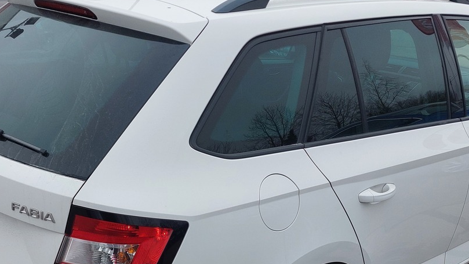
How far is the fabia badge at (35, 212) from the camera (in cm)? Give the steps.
Edge pixels: (11, 206), (54, 219)
Actual size ≈ 10.9 cm
Size in pixels = √((54 - 11)² + (219 - 206)²) = 45 px
Focal length ≈ 600 px
Depth = focal length · actual size / size in pixels = 600 · 10.9 / 45 = 145.3 cm
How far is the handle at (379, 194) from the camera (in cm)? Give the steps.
Edge pixels: (358, 199), (395, 189)
Actual size ≈ 12.7 cm
Size in pixels = √((395 - 358)² + (199 - 189)²) = 38 px
Depth = focal length · actual size / size in pixels = 600 · 12.7 / 38 = 200.5 cm
